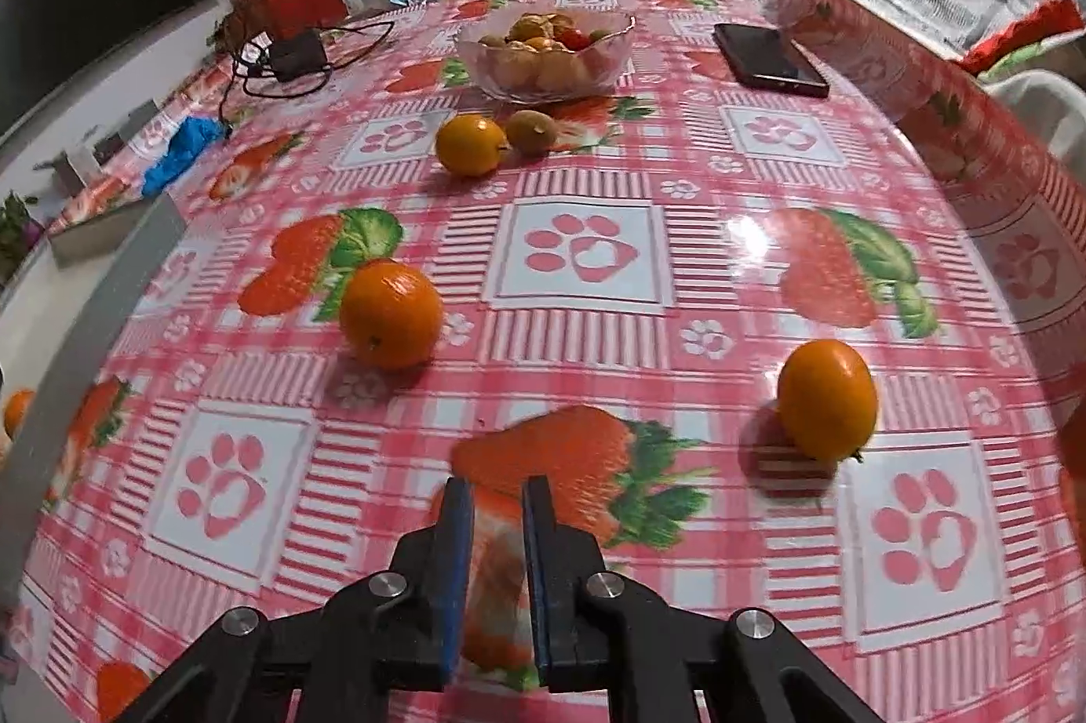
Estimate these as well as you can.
Q1. Could you tell me the width of the orange fruit at pixel (391, 307)?
Options: 0.04 m | 0.02 m
A1. 0.04 m

